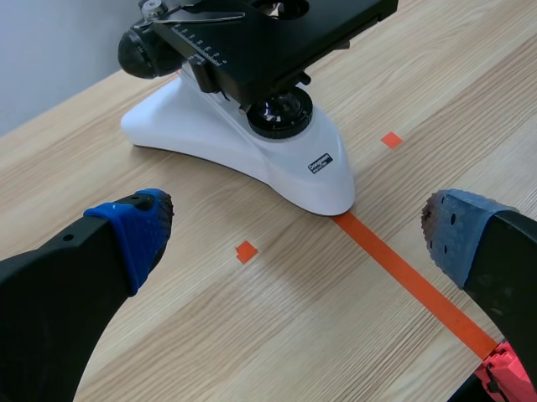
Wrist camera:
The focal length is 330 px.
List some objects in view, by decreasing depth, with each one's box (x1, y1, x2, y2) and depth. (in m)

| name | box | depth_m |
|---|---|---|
| orange tape square | [381, 131, 403, 149] | 0.388 |
| orange tape strip | [236, 241, 258, 264] | 0.338 |
| orange tape strip | [333, 213, 498, 360] | 0.282 |
| red plastic part | [475, 343, 537, 402] | 0.242 |

